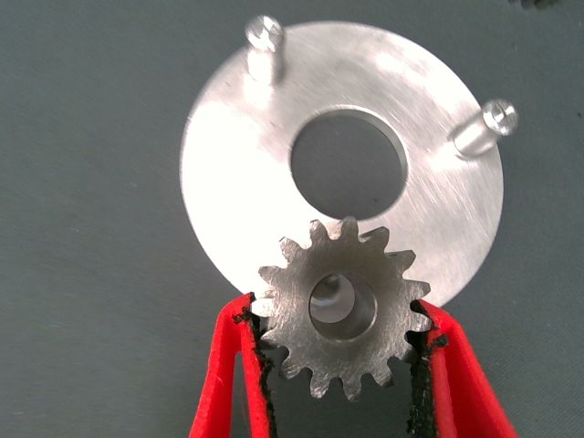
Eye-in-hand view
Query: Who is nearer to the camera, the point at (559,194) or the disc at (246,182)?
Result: disc at (246,182)
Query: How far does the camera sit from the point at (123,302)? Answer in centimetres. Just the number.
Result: 13.2
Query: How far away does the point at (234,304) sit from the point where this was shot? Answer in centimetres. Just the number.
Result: 8.6
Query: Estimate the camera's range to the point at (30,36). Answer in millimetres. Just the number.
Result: 149
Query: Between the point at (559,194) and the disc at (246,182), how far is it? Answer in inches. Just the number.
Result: 5.6
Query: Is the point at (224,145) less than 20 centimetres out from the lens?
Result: Yes
